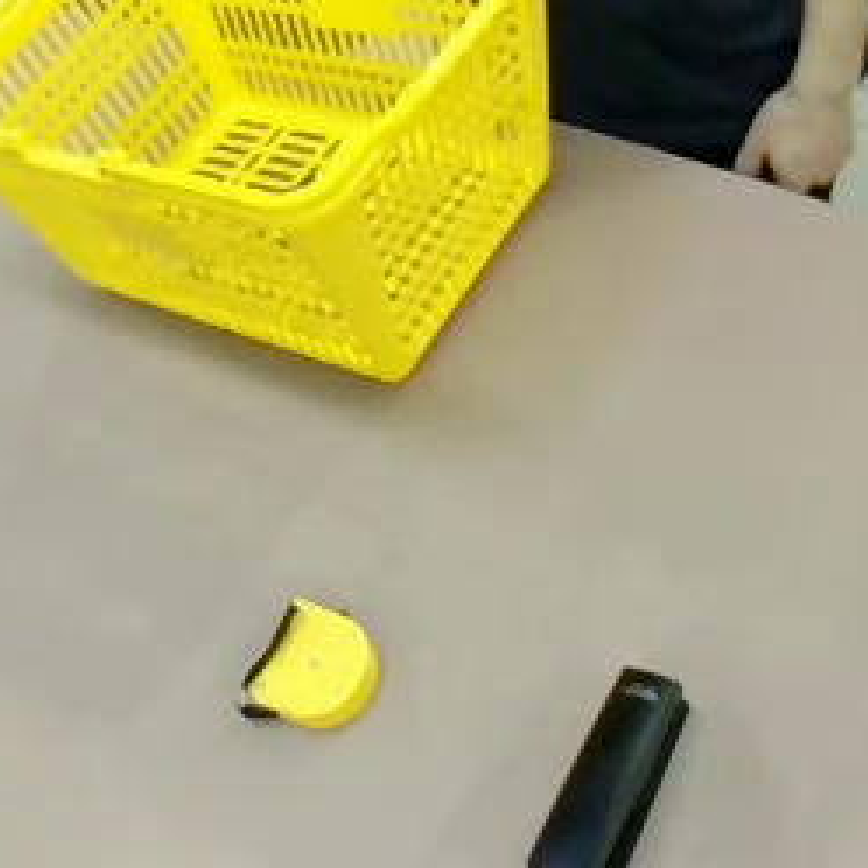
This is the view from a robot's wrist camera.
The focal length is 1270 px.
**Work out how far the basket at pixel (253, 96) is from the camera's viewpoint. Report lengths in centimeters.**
~89cm

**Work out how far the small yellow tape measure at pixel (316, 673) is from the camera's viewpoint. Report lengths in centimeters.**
~62cm

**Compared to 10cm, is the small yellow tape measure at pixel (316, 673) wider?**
No

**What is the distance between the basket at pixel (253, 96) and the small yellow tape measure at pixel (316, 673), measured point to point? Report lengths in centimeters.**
~48cm

